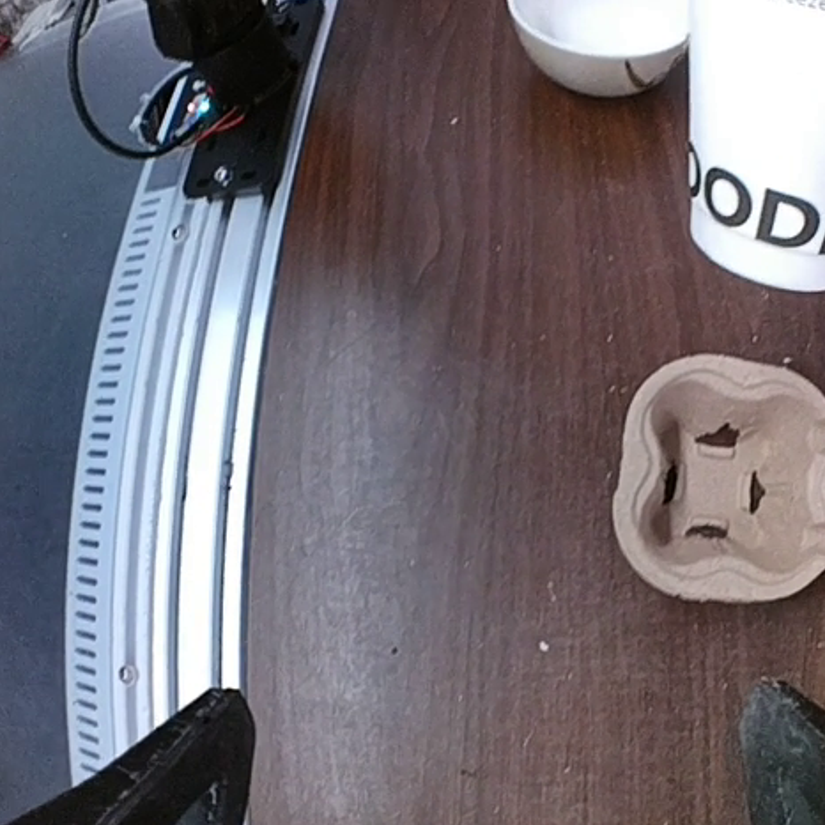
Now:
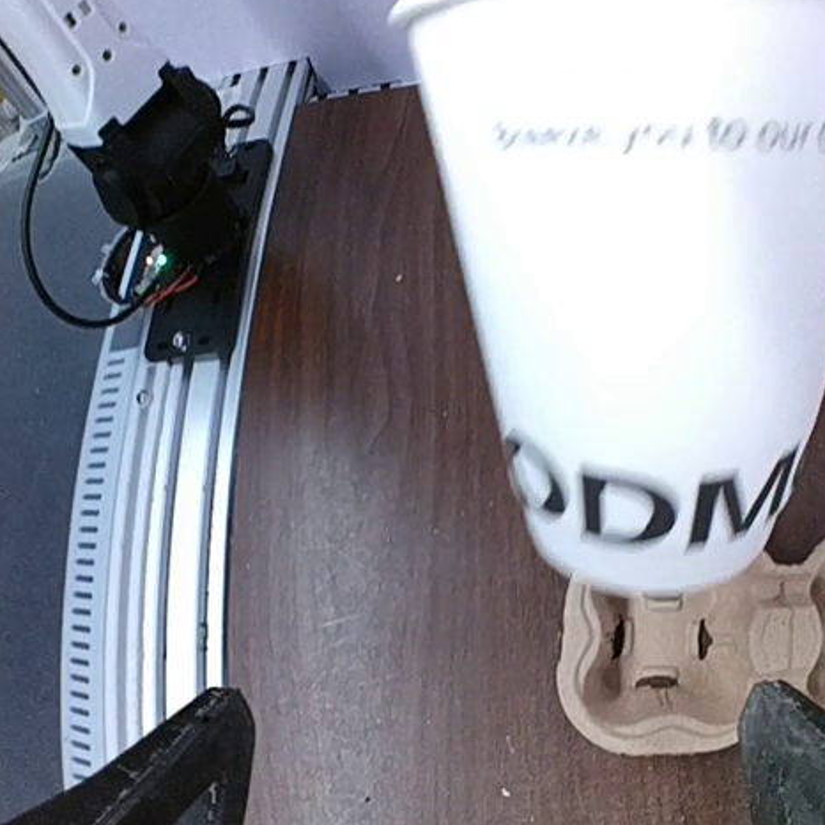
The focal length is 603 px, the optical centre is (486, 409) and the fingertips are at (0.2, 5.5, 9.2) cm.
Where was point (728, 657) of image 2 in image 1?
[782, 508]
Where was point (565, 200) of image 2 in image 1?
out of view
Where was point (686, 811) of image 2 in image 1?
[729, 678]
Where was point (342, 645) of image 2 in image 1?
[378, 479]
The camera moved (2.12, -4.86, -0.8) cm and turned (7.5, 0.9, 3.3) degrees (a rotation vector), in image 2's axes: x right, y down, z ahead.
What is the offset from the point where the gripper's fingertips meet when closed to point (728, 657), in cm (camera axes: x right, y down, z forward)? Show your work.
In image 1: (782, 508)
Lens distortion: too large to triangulate
Depth by eye ~ 25.9 cm
Right of the camera ~ 11.7 cm
Down from the camera ~ 12.0 cm
Offset = (right, down, depth) - fingertips = (11.7, 12.0, 25.9) - (0.2, 5.5, 9.2) = (11.5, 6.5, 16.7) cm
Between the fingers? no
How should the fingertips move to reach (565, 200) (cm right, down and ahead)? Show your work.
In image 1: out of view, so can't triangulate
Depth by eye ~ 7.6 cm
Right of the camera = (x - centre x) * depth / focal length = (565 - 486) * 7.6 / 603 = 1.0 cm
Down from the camera = (y - centre y) * depth / focal length = (200 - 409) * 7.6 / 603 = -2.6 cm
Offset = (right, down, depth) - fingertips = (1.0, -2.6, 7.6) - (0.2, 5.5, 9.2) = (0.8, -8.1, -1.6) cm
Between the fingers? no
